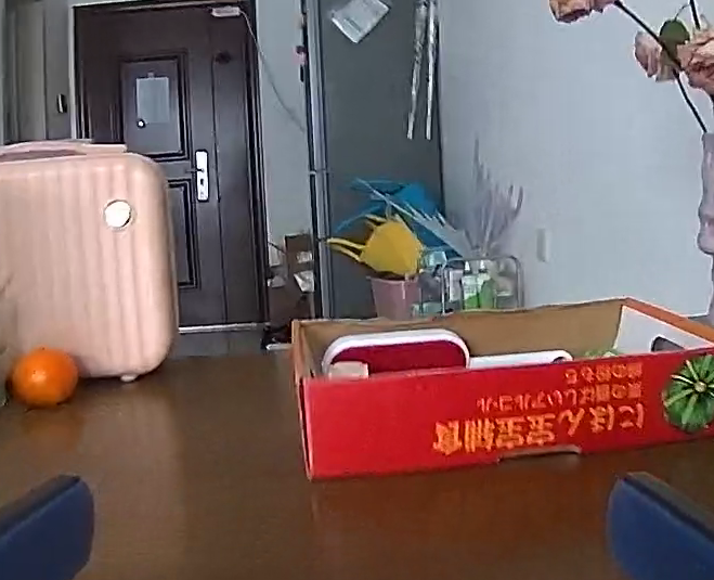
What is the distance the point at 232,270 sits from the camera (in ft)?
16.842

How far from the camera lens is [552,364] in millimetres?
529

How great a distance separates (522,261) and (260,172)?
2.917m

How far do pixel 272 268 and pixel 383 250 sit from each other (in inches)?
86.32

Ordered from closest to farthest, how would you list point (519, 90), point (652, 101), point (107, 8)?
point (652, 101) < point (519, 90) < point (107, 8)

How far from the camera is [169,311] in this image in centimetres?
82.0

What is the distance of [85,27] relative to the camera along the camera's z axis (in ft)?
15.778

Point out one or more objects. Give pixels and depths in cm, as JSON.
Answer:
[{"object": "desk", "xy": [197, 491], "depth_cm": 51.6}]

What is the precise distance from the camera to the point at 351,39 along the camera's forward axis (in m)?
3.318

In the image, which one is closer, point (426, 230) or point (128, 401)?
point (128, 401)

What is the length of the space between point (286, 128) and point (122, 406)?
442.7 centimetres

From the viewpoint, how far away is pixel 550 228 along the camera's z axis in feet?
7.238

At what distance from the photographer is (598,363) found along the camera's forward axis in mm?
532

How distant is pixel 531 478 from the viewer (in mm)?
511

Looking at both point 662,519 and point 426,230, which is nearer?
point 662,519

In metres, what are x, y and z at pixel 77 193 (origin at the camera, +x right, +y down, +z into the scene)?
(-0.279, -0.096, 0.771)

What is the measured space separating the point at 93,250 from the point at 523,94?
1.811 metres

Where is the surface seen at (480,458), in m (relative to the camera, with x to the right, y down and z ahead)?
(0.084, 0.114, 0.537)
